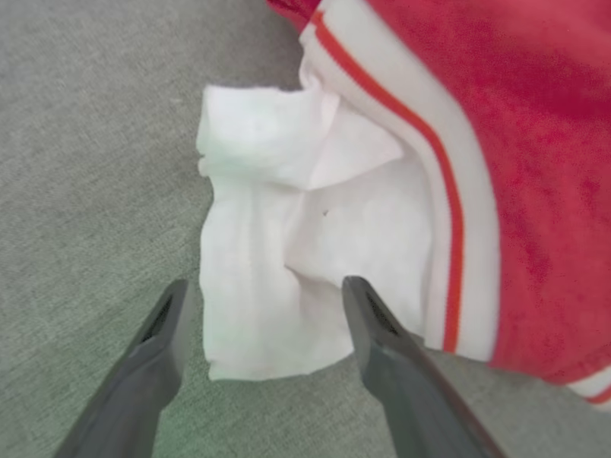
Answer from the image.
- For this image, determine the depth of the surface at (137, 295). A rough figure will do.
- About 5 in
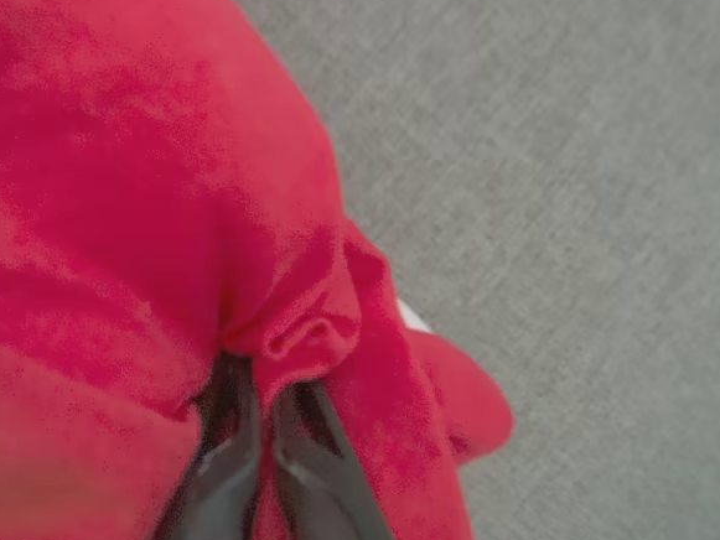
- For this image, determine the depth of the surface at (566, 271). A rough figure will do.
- About 6 in
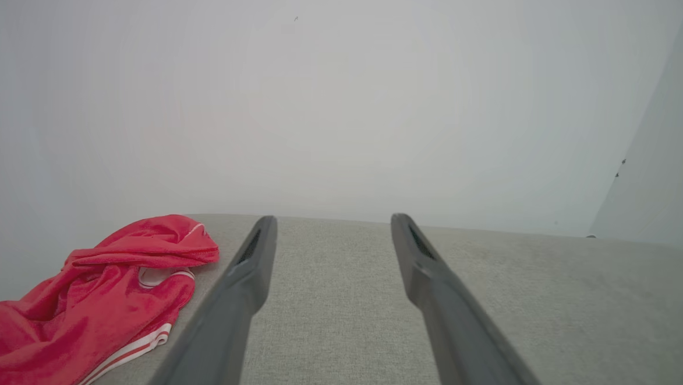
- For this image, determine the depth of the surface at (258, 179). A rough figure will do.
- About 25 in
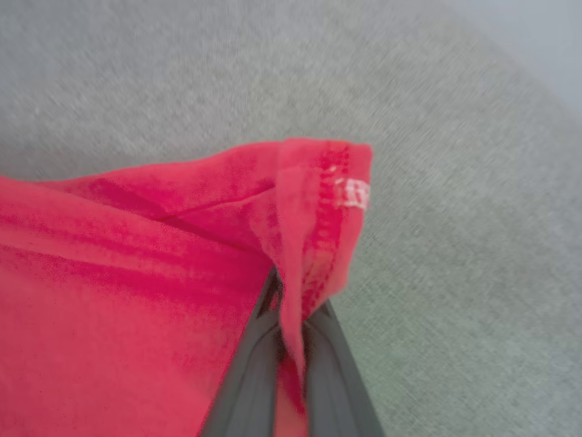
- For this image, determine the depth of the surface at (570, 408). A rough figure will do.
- About 6 in
